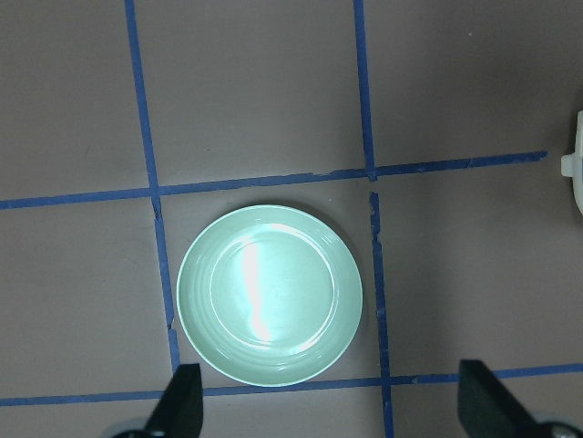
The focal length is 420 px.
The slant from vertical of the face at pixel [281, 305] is 89°.
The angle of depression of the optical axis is 82°.
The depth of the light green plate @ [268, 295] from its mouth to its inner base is 14 mm.
